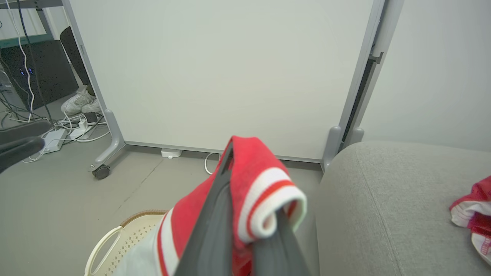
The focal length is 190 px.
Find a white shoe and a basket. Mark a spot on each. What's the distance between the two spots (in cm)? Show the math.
White shoe: at (72, 105), depth ≈ 131.2 cm
Basket: at (135, 227), depth ≈ 46.7 cm
Gap across the image ≈ 107.1 cm
Depth gap = 131.2 − 46.7 = 84.5 cm
Distance = √(gap across the image² + depth gap²) = √(107.1² + 84.5²) = 136.4 cm
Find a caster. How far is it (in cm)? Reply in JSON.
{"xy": [101, 173], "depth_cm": 77.1}
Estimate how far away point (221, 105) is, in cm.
70.8
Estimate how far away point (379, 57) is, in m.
0.542
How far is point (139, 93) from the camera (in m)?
0.737
